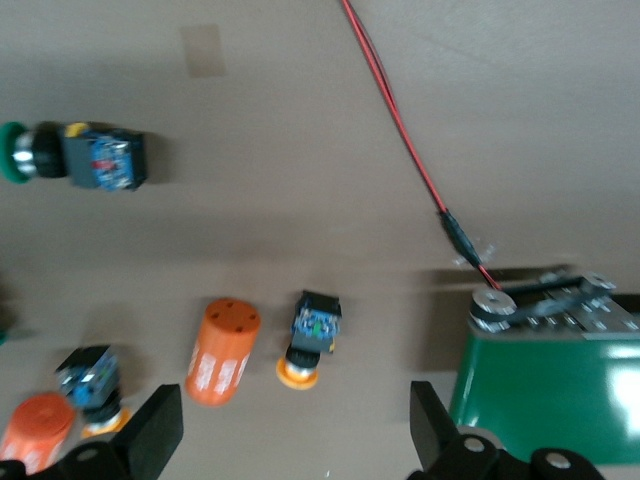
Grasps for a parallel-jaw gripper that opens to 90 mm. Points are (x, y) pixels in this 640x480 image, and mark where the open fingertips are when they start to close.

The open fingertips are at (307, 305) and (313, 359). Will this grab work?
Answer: No

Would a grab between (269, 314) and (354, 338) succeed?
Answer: Yes

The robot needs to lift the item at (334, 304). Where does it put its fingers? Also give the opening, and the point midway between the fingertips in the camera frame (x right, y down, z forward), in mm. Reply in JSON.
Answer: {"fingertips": [[276, 326], [343, 340]], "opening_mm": 61, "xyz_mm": [-11, 78, 339]}

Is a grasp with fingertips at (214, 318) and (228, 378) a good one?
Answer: No

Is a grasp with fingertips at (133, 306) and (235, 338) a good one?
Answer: No

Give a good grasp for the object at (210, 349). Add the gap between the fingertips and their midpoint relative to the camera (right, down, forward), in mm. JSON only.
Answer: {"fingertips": [[185, 335], [259, 353]], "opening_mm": 65, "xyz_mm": [-86, 86, 332]}

